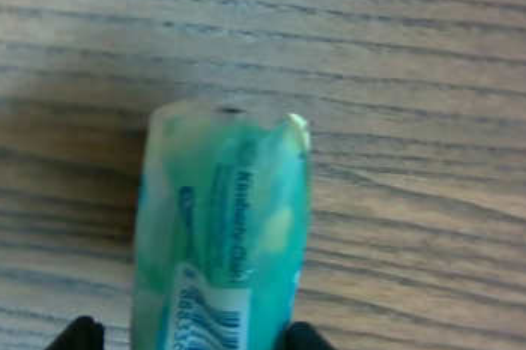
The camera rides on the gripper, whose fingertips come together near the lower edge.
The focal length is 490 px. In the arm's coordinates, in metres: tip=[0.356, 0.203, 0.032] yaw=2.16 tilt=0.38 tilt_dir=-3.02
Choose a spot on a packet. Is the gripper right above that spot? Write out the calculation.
Packet: pixel (226, 190)
Going straight down, the gripper lands at: (205, 344)
Gap right in the picture: about 0.001 m
Gap up in the picture: about 0.033 m
Picture right, in the arm's axes = (cos(yaw), sin(yaw)) = (cos(2.16), sin(2.16)) = (-0.556, 0.831)
Picture up, in the arm's axes = (-sin(yaw), cos(yaw)) = (-0.831, -0.556)
Move = gap right * picture right + gap up * picture up = 0.001 * (-0.556, 0.831) + 0.033 * (-0.831, -0.556) = (-0.028, -0.018) m
New position = tip + move = (0.356, 0.203) + (-0.028, -0.018) = (0.328, 0.185) m
Length of the move = sqrt((-0.028)^2 + (-0.018)^2) = 0.033 m
Lined up (within 0.02 m)? 0.033 >= 0.02, so no
